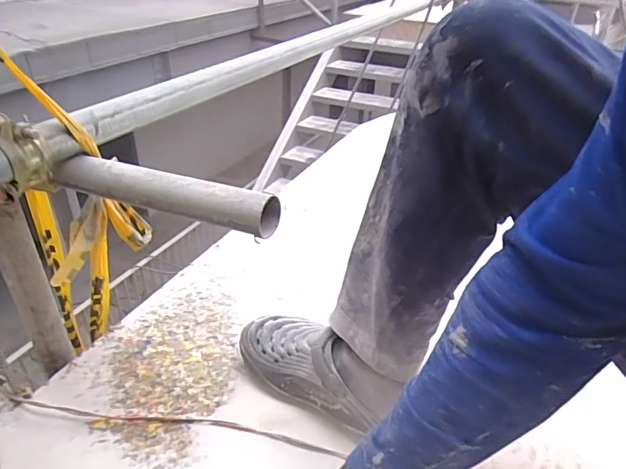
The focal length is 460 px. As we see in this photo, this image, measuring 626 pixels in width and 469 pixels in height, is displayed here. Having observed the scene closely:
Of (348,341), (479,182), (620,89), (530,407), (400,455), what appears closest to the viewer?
(620,89)

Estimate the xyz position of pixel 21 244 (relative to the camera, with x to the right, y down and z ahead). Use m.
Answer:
(-0.385, 0.013, 0.613)

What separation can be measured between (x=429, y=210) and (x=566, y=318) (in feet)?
0.599

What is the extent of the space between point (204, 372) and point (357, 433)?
251 millimetres

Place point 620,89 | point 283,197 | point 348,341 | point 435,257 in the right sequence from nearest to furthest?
point 620,89 → point 435,257 → point 348,341 → point 283,197

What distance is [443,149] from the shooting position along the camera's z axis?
0.435 m

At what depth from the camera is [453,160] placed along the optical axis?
429 millimetres

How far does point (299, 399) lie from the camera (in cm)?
65.8

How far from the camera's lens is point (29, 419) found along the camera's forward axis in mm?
628

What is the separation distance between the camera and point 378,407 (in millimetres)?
590

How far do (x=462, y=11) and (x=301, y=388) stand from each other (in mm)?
504

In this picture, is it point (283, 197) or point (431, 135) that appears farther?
point (283, 197)

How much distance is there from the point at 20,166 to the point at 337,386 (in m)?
0.455

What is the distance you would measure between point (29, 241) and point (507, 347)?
1.956 ft

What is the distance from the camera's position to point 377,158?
1547 millimetres

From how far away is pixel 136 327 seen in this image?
786 millimetres

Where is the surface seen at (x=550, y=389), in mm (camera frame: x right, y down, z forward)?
(163, 106, 318)

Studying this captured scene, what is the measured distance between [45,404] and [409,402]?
531mm

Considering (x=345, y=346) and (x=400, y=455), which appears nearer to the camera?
(x=400, y=455)

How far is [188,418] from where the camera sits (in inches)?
25.21

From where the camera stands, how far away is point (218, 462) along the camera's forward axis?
0.590 m

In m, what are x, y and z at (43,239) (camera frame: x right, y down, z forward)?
(-0.441, 0.008, 0.759)

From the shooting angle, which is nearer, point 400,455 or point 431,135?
point 400,455
